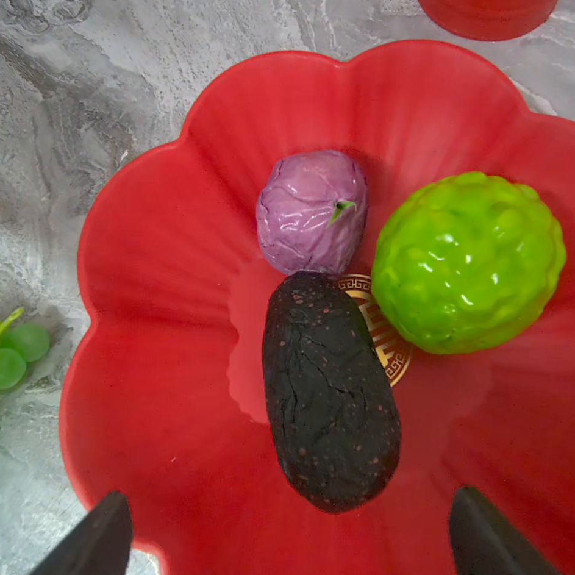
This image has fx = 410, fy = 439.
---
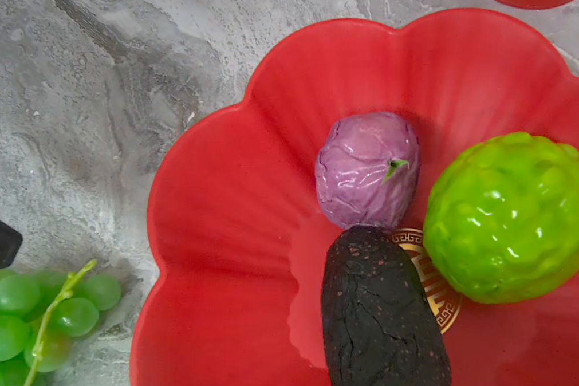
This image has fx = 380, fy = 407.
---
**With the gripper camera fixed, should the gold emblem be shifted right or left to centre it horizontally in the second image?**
left

